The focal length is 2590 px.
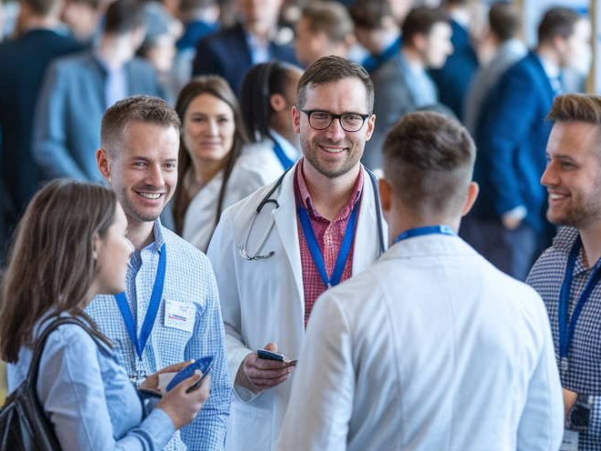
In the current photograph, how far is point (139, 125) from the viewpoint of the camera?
611 centimetres

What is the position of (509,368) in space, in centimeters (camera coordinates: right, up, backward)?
(37, -25, -461)

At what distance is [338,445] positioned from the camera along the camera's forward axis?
452 centimetres

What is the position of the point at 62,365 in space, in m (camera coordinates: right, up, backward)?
(-0.44, -0.26, -4.80)

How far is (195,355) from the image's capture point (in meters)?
5.97

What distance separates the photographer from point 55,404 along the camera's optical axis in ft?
15.8

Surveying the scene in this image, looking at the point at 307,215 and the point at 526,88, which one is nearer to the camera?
the point at 307,215

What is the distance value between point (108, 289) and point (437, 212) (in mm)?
781

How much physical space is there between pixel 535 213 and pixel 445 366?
987cm

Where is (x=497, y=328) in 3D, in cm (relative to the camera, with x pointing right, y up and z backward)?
(35, -18, -458)

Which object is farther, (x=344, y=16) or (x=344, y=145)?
(x=344, y=16)

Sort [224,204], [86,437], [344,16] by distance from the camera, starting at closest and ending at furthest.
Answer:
[86,437]
[224,204]
[344,16]

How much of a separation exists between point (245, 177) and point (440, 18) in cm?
588

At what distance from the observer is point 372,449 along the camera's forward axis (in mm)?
4593

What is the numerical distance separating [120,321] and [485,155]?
8338mm

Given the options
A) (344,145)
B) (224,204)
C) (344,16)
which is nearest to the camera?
(344,145)

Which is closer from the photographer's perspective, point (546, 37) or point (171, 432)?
point (171, 432)

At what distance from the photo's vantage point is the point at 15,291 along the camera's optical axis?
505 centimetres

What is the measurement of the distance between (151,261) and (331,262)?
1.77ft

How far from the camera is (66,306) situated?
4.93 metres

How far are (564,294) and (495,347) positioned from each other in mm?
1333

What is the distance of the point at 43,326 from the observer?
16.2 ft

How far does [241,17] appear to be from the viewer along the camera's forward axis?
1445cm
